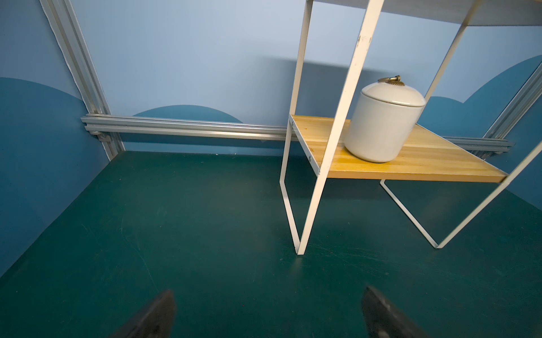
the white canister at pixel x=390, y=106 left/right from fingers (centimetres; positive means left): -14.0
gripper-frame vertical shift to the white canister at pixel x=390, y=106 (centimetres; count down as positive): -6.4
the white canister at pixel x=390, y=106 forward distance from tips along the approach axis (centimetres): 16.7
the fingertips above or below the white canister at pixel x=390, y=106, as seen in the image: below
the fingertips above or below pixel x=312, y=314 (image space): above
